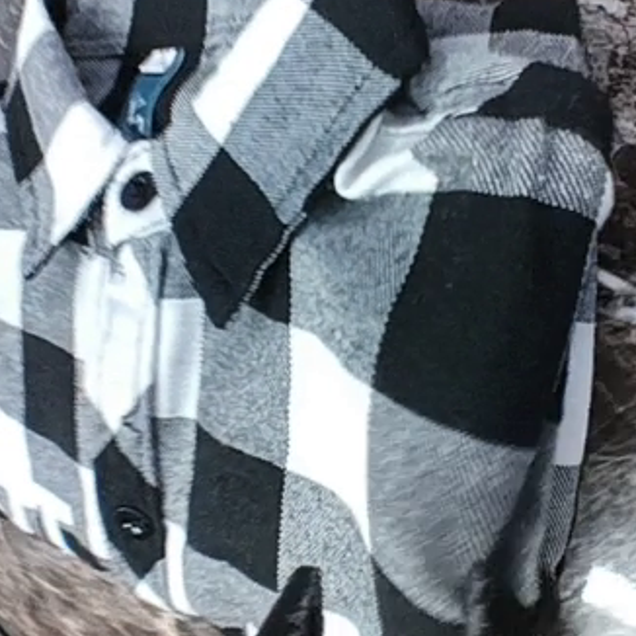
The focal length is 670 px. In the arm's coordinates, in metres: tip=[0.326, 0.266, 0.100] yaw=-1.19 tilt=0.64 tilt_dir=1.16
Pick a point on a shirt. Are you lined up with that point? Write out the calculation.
Shirt: pixel (256, 340)
Where the gripper would land if lowered vertically: (547, 442)
Offset right in the image ≈ -0.058 m
Offset up in the image ≈ 0.031 m
Image right, in the arm's axes = (cos(yaw), sin(yaw)) = (cos(-1.19), sin(-1.19)) = (0.372, -0.928)
Image up, in the arm's axes = (-sin(yaw), cos(yaw)) = (0.928, 0.372)
Move = offset right × image right + offset up × image up = -0.058 × (0.372, -0.928) + 0.031 × (0.928, 0.372) = (0.007, 0.065) m
New position = tip + move = (0.326, 0.266) + (0.007, 0.065) = (0.333, 0.331) m
Length of the move = √(0.007² + 0.065²) = 0.065 m
Lined up (within 0.02 m)? 0.065 ≥ 0.02, so no
